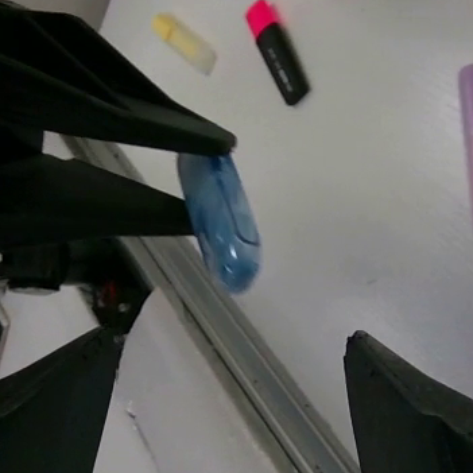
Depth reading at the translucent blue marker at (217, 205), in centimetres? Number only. 16.9
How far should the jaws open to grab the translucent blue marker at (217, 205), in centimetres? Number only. 2.0
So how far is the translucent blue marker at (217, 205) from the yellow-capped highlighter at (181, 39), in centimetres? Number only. 45.6
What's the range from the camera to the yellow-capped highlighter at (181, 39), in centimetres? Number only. 56.0
